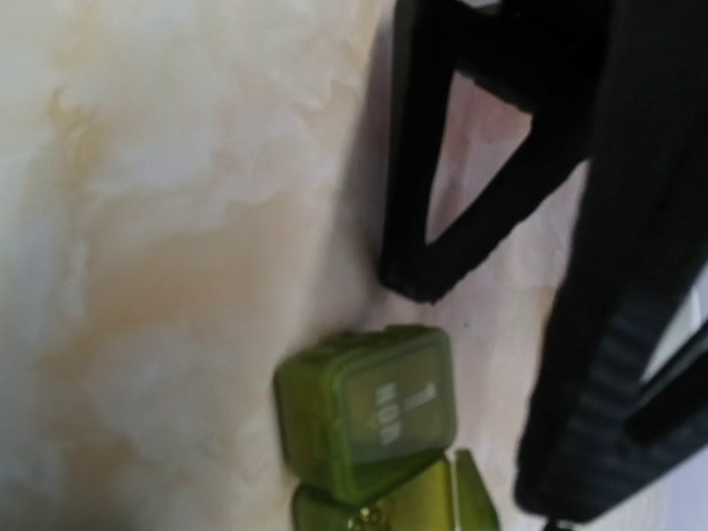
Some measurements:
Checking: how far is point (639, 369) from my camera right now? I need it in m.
about 0.061 m
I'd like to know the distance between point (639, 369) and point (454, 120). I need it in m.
about 0.136 m
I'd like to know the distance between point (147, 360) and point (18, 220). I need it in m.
about 0.033 m
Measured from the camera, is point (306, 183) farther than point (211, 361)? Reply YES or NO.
YES
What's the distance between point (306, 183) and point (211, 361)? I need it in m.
about 0.047 m
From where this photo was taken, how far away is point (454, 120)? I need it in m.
about 0.184 m
